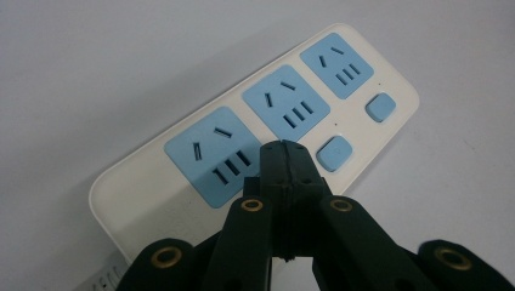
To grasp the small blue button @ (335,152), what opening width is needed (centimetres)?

I'd put it at 1.2 centimetres.

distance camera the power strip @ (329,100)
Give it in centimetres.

Depth: 13.7 centimetres.

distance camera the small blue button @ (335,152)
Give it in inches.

Around 5.0 inches.

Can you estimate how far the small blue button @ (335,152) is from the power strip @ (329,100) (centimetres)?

Just about 2.9 centimetres.

